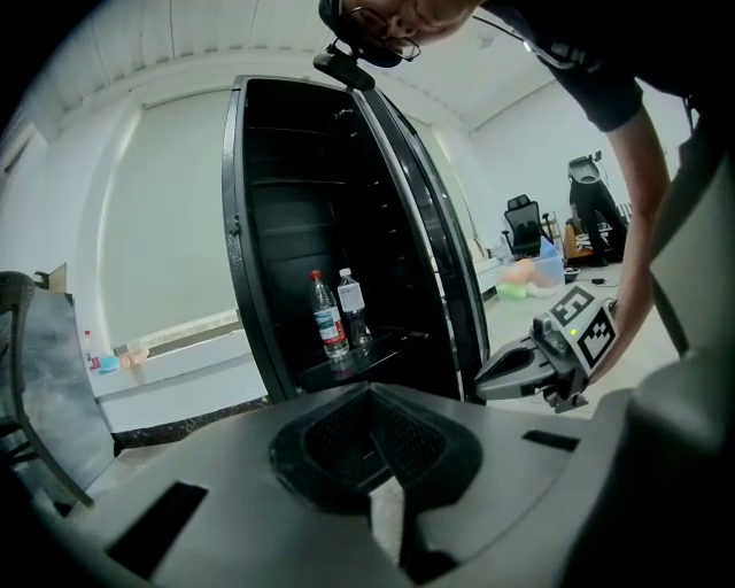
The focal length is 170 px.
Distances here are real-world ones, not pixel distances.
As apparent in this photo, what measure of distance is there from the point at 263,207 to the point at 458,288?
2.162ft

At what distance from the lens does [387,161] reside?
0.37 m

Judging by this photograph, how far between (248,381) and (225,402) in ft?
0.47

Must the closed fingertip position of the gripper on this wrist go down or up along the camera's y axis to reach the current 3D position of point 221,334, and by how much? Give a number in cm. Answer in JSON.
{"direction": "down", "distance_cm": 15.8}

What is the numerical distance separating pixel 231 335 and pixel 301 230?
0.49 meters

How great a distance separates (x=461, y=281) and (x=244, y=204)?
45.8cm

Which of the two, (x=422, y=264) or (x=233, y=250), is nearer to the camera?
(x=233, y=250)

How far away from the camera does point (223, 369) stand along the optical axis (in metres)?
0.55

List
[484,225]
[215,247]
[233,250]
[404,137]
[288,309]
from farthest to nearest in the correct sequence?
[484,225]
[215,247]
[288,309]
[404,137]
[233,250]

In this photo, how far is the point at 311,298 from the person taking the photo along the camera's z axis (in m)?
0.45

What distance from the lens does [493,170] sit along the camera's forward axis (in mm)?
2262

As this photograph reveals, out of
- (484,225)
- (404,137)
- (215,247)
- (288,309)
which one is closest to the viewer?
(404,137)

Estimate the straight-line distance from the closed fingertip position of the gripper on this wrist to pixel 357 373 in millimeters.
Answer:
228

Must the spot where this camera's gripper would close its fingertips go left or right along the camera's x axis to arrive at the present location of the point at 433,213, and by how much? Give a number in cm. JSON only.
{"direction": "right", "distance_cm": 14.7}

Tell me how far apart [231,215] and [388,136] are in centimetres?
41.7

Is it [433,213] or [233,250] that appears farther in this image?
[433,213]

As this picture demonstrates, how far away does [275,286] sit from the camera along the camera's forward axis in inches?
20.11

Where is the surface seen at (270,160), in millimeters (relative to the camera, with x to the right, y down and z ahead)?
(-377, -527, 521)

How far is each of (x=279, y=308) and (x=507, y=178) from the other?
148.38 inches

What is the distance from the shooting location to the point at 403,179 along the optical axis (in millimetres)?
369

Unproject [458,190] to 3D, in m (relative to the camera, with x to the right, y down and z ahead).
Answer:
(1.305, -1.500, 2.078)

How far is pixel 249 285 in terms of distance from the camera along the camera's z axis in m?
0.21

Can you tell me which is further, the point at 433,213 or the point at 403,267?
the point at 403,267

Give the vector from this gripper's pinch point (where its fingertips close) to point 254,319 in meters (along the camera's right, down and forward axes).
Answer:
(-0.159, -0.020, 0.096)

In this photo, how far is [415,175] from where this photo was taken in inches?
14.07

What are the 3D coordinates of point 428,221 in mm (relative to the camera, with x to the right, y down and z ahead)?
(145, -174, 376)

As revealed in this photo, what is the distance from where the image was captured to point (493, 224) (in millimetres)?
2340
